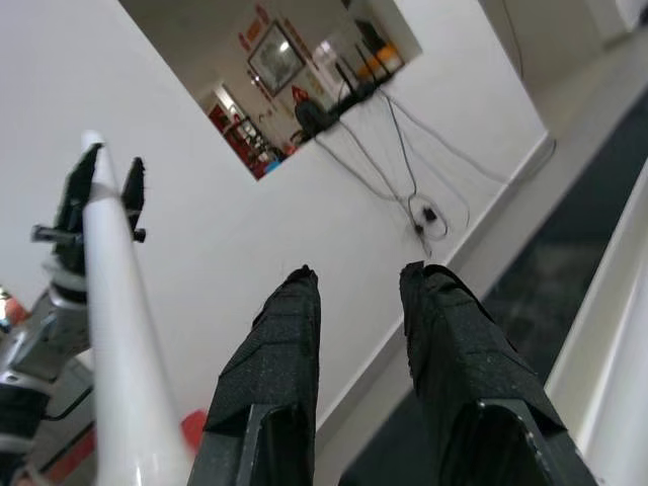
- Tell me the distance from the viewpoint to the point at (568, 318). (Unit: cm)
- Approximately 24.0cm.
- How far is the point at (76, 176) from me, looking through this camera? (Unit: cm)
- Approximately 34.4cm.
- Could you estimate how far the point at (75, 232) is from the camera? (Unit: cm)
- Approximately 34.0cm.
